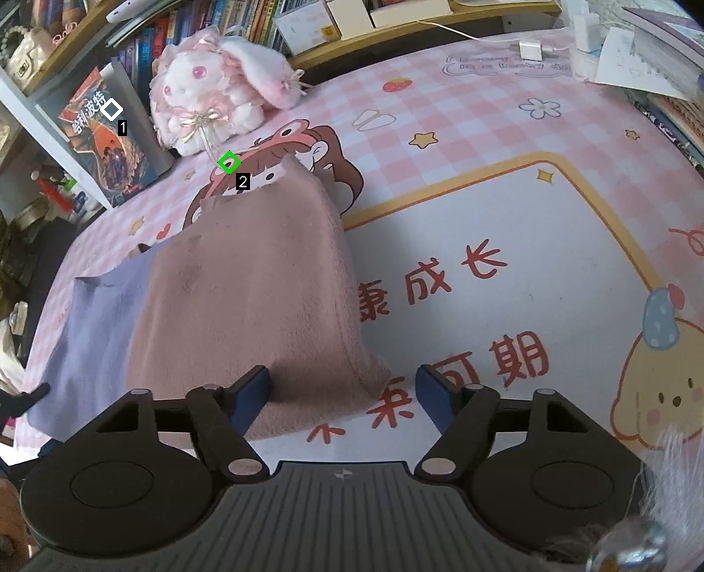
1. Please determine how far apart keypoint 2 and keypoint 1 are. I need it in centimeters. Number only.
24.6
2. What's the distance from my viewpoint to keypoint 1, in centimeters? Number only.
35.5
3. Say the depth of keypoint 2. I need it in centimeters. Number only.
37.7
